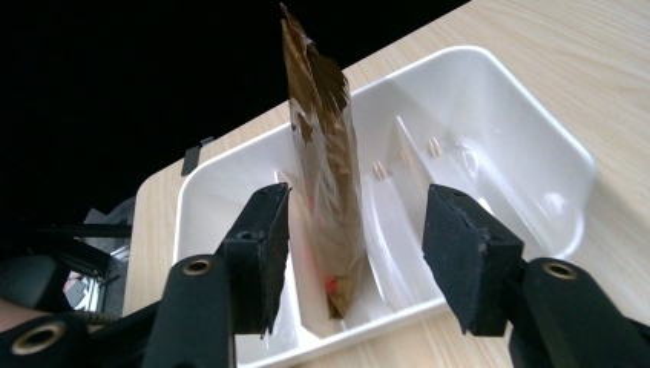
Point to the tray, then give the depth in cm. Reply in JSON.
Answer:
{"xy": [528, 108], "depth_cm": 18.5}

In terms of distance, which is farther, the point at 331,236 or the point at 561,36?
the point at 561,36

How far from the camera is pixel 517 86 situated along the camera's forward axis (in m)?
0.189

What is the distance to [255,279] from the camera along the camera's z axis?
7.2cm

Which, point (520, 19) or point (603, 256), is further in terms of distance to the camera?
point (520, 19)

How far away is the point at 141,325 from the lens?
0.063 meters

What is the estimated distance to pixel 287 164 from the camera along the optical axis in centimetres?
27.2

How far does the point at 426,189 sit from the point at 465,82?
0.082 meters

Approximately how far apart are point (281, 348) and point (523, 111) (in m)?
0.227

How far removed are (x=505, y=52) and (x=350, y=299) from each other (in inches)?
11.29

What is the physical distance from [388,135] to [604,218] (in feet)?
0.509

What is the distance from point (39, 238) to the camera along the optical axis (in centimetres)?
116.3

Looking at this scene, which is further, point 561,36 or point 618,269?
point 561,36

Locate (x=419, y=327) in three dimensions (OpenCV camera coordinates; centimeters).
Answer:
(6.4, 9.7, 22.3)

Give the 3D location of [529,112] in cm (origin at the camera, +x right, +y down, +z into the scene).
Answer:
(11.4, -4.0, 18.5)

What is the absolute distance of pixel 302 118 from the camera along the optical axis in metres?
0.154

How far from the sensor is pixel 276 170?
0.273m

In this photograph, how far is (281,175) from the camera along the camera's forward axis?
0.896ft
